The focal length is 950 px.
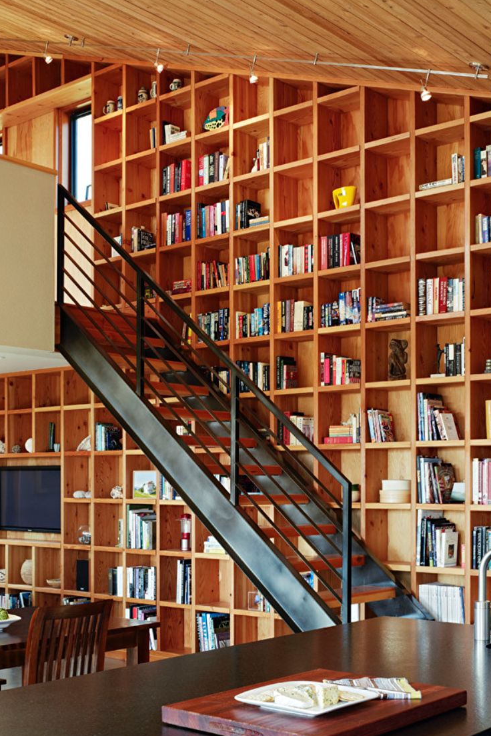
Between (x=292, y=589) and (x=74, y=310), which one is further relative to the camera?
(x=74, y=310)

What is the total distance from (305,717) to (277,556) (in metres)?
3.31

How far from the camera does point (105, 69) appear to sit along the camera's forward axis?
26.7ft

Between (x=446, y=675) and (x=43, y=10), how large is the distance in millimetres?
5844

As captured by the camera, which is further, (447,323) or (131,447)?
(131,447)

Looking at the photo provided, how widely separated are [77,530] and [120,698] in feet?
20.9

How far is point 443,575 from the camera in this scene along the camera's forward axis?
589 cm

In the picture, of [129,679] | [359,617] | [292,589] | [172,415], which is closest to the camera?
[129,679]

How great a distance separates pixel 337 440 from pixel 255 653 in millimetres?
3851

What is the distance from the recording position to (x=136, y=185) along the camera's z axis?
8028mm

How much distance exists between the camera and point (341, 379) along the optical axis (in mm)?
6336

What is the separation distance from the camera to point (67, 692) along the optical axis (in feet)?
6.84

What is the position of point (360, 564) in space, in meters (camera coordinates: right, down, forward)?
(0.68, 1.17, 5.61)

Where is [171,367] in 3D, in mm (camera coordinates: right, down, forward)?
(-487, -7, 6193)

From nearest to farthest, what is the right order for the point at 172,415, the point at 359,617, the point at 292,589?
1. the point at 292,589
2. the point at 359,617
3. the point at 172,415

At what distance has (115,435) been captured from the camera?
25.6 feet

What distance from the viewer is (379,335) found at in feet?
21.0

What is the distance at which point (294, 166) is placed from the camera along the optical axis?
265 inches

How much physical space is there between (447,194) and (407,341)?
0.98 m

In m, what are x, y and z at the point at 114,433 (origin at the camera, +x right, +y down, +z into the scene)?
(-1.08, 0.54, 7.80)

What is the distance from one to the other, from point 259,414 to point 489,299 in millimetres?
1931

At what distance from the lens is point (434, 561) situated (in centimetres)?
579

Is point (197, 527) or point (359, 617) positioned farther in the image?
point (197, 527)
